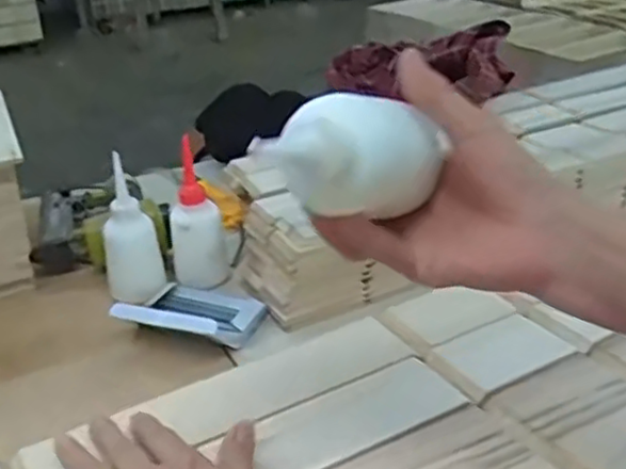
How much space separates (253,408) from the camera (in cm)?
46.8

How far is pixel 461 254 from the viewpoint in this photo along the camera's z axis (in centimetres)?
36.6

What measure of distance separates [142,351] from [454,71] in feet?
1.973

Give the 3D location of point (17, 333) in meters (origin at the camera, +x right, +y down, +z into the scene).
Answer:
(-0.309, 0.103, 0.761)

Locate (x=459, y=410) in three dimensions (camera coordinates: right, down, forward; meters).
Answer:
(0.095, 0.114, 0.482)

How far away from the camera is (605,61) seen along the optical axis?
1.729 metres

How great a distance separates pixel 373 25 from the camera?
7.268 feet

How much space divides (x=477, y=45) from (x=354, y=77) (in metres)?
0.179

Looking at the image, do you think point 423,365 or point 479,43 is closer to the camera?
point 423,365

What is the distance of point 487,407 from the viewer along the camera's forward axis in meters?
0.485

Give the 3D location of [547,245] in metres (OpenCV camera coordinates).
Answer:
(0.110, 0.005, 0.351)

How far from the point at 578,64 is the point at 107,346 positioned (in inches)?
53.67

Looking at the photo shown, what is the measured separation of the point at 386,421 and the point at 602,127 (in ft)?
2.129

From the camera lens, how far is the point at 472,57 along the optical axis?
3.366ft

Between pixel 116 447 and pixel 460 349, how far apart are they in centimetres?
25.4

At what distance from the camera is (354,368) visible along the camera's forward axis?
20.19 inches

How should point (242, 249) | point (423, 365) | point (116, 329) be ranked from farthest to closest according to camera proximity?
point (242, 249)
point (116, 329)
point (423, 365)

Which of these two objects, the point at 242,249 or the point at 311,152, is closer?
the point at 311,152

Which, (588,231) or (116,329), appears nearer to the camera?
(588,231)

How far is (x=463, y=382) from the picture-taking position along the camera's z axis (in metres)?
0.497

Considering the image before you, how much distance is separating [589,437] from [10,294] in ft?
2.082

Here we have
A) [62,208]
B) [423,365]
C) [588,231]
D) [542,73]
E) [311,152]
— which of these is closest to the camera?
[311,152]

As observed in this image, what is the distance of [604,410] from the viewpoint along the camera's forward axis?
476mm
